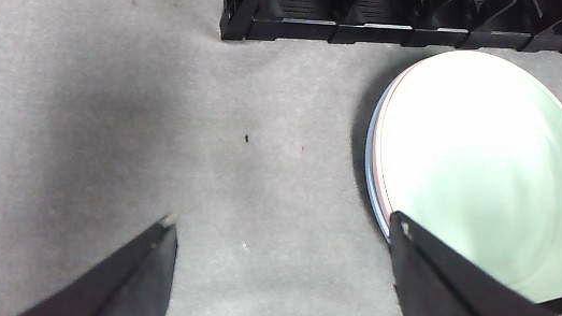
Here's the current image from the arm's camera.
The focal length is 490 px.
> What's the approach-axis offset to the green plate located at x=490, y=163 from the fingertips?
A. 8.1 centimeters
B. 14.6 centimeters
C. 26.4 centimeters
C
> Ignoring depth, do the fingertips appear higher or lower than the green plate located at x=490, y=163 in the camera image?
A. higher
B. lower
B
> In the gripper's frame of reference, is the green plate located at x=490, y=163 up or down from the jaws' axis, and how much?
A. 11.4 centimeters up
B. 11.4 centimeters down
B
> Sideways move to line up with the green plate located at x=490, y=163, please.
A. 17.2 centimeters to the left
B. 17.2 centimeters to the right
B
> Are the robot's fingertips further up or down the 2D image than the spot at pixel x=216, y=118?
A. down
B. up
A
